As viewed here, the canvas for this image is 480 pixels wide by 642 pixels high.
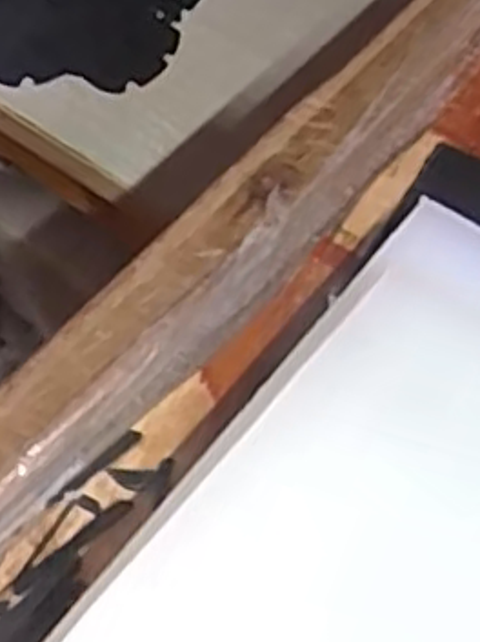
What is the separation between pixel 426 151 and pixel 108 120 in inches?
11.91

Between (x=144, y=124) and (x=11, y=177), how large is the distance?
543mm

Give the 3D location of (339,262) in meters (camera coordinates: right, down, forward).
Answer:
(0.040, -0.024, 0.429)

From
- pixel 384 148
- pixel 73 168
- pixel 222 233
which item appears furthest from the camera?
pixel 73 168

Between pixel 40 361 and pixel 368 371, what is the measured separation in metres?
0.112

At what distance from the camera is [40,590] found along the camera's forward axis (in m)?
0.332

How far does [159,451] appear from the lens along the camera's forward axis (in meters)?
0.368

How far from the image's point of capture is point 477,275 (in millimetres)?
390

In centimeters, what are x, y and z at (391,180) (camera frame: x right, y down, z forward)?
(6.5, -6.1, 46.0)

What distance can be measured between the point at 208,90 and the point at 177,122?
0.154 ft

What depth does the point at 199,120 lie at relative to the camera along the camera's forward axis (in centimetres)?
73.6

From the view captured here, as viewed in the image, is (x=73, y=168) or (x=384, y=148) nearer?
(x=384, y=148)

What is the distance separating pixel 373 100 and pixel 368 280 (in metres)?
0.105

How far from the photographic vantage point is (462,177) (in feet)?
1.532

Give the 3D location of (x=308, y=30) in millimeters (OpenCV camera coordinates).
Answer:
(51, -223, 807)

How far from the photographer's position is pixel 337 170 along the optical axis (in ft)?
1.427

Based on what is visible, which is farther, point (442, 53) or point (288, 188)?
point (442, 53)

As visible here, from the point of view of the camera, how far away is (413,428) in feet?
1.140

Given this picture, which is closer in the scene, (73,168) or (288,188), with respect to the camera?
(288,188)

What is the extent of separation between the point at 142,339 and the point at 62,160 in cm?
36.8

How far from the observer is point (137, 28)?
2.561ft

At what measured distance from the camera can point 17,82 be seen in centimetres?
72.2

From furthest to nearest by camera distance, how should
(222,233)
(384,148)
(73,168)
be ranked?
(73,168) → (384,148) → (222,233)
